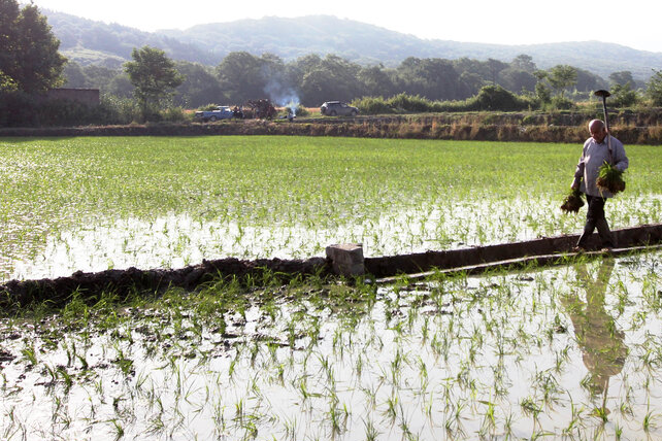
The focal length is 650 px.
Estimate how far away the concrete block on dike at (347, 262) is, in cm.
568.4
